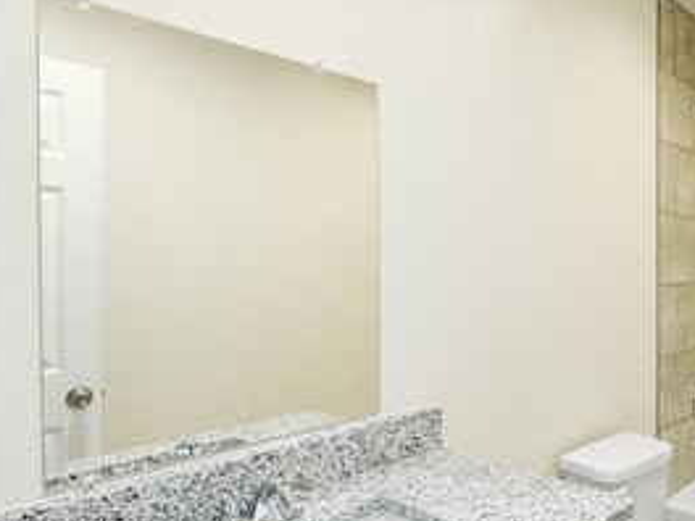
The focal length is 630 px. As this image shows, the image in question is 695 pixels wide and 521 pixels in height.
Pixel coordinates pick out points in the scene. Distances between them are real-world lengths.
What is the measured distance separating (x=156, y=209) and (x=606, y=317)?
151 cm

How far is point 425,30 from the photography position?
163cm

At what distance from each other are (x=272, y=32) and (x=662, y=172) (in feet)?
5.58

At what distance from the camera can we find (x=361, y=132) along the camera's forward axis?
1525 millimetres

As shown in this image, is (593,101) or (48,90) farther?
(593,101)

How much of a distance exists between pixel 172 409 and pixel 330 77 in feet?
2.52

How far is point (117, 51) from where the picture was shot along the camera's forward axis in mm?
1269

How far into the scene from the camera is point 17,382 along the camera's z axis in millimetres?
1188

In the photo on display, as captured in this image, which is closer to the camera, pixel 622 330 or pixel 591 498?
pixel 591 498

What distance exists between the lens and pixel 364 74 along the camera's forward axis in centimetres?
153

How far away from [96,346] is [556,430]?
4.40ft

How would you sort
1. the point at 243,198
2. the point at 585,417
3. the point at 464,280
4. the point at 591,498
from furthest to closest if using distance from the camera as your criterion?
the point at 585,417
the point at 464,280
the point at 243,198
the point at 591,498

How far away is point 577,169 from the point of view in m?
2.01

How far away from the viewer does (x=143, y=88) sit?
4.30 ft

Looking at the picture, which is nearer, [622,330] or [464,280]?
[464,280]

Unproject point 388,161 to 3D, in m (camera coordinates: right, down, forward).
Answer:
(0.12, -0.24, 1.56)

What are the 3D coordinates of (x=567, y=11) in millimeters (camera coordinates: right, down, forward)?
(742, -841, 1983)

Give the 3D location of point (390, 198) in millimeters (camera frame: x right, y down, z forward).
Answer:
(125, -151, 1558)

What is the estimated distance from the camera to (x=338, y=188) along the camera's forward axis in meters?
1.51

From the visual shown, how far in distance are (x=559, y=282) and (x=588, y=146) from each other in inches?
20.0

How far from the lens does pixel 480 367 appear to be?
5.68 ft

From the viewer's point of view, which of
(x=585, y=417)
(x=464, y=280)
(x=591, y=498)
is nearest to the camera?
(x=591, y=498)

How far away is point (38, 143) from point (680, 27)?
7.97 feet
